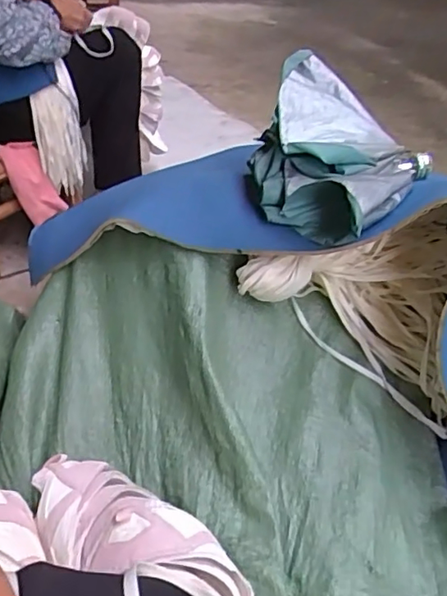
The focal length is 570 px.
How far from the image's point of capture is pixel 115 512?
61.8cm

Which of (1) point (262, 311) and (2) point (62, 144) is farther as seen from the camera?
(2) point (62, 144)

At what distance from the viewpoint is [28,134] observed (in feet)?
3.699

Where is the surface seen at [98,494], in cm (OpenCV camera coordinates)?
(-14.5, 22.6, 66.1)

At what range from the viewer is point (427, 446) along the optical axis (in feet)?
2.621

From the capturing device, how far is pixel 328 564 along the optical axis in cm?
67.3

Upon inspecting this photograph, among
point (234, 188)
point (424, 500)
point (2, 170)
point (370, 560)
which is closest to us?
point (370, 560)

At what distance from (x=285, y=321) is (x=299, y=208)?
17.3 cm

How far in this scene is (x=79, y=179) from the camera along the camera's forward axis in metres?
1.233

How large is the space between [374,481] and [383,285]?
0.258 metres

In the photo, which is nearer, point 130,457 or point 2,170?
point 130,457

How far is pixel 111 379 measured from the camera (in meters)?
0.822

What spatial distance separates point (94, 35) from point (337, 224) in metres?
0.703

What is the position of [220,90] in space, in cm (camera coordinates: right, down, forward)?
(-1.3, -83.5, 228.4)

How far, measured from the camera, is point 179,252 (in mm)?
810

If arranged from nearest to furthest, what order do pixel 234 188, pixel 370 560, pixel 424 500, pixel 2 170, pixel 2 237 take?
pixel 370 560 → pixel 424 500 → pixel 234 188 → pixel 2 170 → pixel 2 237

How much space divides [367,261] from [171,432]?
0.351 m

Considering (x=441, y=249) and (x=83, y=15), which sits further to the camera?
(x=83, y=15)

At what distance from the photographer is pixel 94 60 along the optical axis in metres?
1.159

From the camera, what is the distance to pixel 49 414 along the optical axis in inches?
32.07

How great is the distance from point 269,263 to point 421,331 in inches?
9.08

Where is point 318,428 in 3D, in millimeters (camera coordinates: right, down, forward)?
(126, 173, 772)

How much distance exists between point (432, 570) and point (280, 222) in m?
0.466
